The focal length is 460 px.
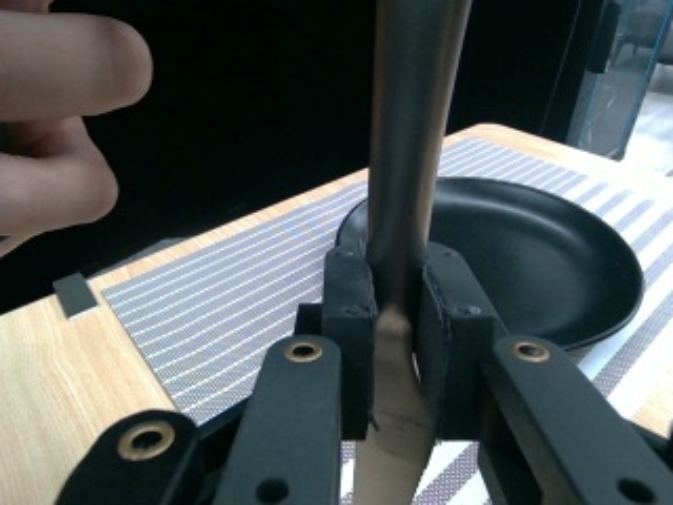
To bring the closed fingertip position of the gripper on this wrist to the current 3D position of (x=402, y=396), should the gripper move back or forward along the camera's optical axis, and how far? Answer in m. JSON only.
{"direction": "back", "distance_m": 0.019}

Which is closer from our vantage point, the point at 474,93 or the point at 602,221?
the point at 602,221

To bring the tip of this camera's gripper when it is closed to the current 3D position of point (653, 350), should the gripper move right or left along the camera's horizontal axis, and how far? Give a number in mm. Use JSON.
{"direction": "right", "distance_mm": 185}

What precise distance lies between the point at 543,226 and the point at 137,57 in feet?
1.120

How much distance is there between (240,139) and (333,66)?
0.329 m

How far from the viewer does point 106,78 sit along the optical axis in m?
0.101

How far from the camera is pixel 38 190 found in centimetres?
10.2

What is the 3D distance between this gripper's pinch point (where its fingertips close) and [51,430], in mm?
231

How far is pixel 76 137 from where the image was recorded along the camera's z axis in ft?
0.400

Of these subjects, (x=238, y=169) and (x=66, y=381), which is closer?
(x=66, y=381)

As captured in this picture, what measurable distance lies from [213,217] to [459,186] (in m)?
0.917

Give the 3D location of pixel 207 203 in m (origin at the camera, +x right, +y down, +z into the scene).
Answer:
(-0.329, -0.127, 1.181)

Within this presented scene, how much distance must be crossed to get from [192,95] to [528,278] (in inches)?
36.01

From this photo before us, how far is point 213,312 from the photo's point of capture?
1.044ft

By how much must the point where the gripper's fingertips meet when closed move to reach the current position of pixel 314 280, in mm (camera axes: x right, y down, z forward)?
(-29, 15, 231)

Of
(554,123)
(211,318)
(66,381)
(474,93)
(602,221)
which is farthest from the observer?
(474,93)

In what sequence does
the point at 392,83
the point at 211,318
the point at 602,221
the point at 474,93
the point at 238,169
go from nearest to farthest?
the point at 392,83 → the point at 211,318 → the point at 602,221 → the point at 238,169 → the point at 474,93

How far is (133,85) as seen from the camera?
0.106 m

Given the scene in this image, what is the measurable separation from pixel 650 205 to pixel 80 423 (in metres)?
0.485

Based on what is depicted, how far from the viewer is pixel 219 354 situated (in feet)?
0.938

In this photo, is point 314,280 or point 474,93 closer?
point 314,280

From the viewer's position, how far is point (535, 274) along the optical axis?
1.078 ft

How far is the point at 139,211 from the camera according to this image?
1.078 m

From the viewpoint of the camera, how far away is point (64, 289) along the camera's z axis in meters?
0.344

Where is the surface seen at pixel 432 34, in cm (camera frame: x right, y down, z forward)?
(1.4, -3.1, 6.4)

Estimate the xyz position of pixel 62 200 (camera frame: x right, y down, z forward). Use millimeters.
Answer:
(-63, -12, 107)

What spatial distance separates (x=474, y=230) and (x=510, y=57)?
3.833 ft
